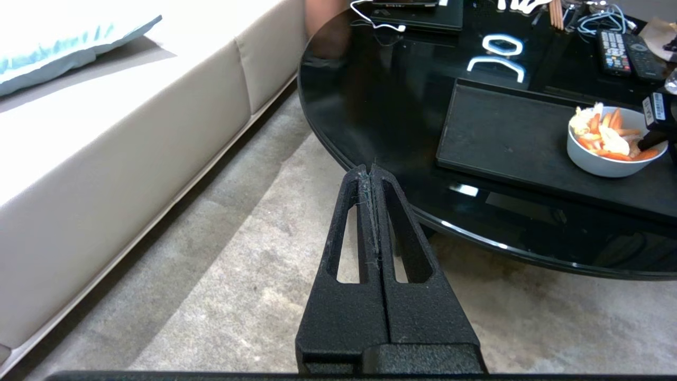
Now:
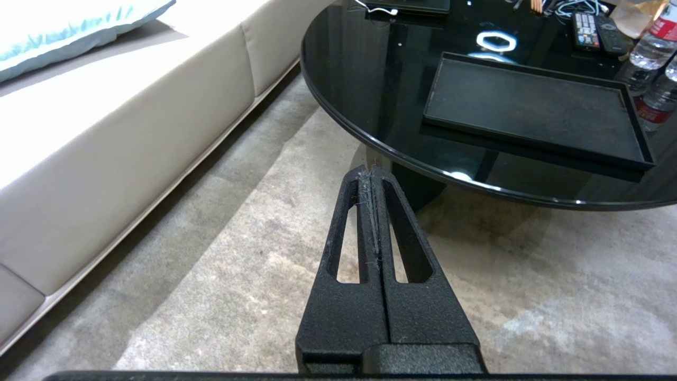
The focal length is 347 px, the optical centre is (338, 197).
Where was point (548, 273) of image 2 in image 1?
[567, 315]
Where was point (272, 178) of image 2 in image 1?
[269, 202]
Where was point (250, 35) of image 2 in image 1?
[245, 50]
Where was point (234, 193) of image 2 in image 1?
[227, 219]
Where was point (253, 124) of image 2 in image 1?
[249, 141]
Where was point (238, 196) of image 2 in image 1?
[231, 223]
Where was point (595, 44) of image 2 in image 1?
[626, 68]
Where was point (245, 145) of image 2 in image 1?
[241, 165]
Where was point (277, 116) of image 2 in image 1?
[276, 133]
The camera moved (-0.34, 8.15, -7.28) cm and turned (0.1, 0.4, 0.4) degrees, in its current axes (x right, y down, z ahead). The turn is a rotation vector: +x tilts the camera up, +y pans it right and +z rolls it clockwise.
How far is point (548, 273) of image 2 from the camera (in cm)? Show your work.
In image 1: (567, 315)
Lens distortion: small
Without the rotation = (567, 315) rotated by (-0.1, -0.4, -0.4) degrees = (564, 314)
Shift in y = 314 - 273 = 41 px
Pixels from centre = 314 - 197 = 117 px
Depth = (focal length × move down - pixels from centre × move ahead) / shift = (347 × 8.15 - 117 × (-7.28)) / 41 = (2828.05 - (-851.76)) / 41 = 3679.81 / 41 = 89.8 cm
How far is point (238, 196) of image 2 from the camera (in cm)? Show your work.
In image 1: (231, 223)
Lens distortion: small
Without the rotation = (231, 223) rotated by (-0.1, -0.4, -0.4) degrees = (229, 224)
Shift in y = 224 - 196 = 28 px
Pixels from centre = 224 - 197 = 27 px
Depth = (focal length × move down - pixels from centre × move ahead) / shift = (347 × 8.15 - 27 × (-7.28)) / 28 = (2828.05 - (-196.56)) / 28 = 3024.61 / 28 = 108.0 cm
